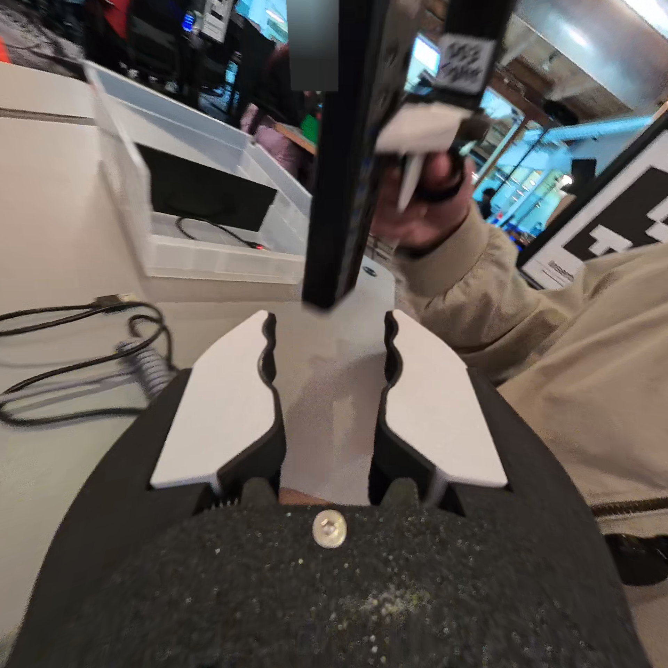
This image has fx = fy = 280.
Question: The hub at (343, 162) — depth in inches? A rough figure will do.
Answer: about 5 inches

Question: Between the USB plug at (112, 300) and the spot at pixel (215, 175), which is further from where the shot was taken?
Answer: the spot at pixel (215, 175)

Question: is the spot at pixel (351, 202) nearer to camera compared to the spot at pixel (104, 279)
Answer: yes

